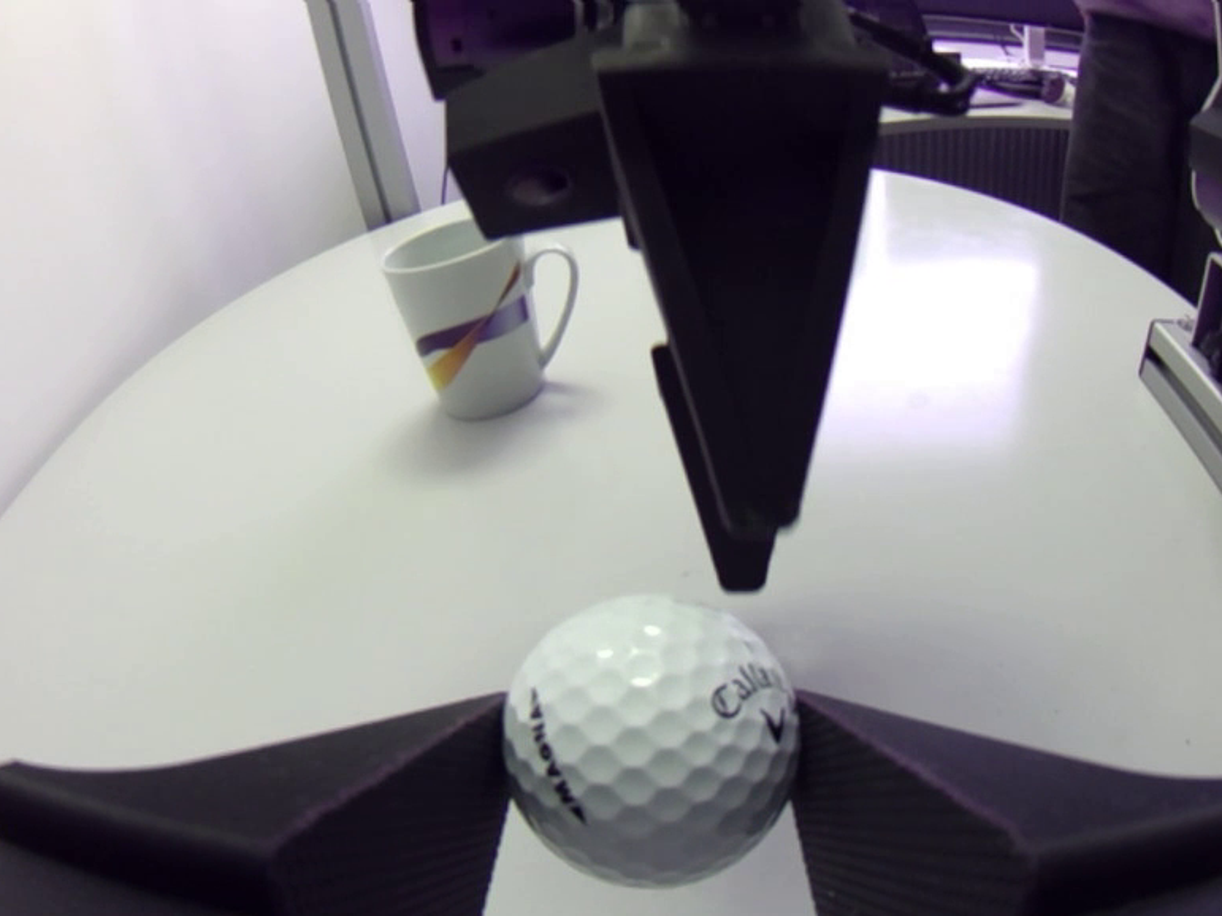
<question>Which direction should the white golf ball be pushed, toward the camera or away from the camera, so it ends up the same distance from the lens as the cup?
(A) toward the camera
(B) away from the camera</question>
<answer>(B)</answer>
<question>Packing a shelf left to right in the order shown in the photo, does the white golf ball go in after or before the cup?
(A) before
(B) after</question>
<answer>(B)</answer>
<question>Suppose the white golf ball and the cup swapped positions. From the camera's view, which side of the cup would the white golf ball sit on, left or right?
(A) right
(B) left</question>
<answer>(B)</answer>
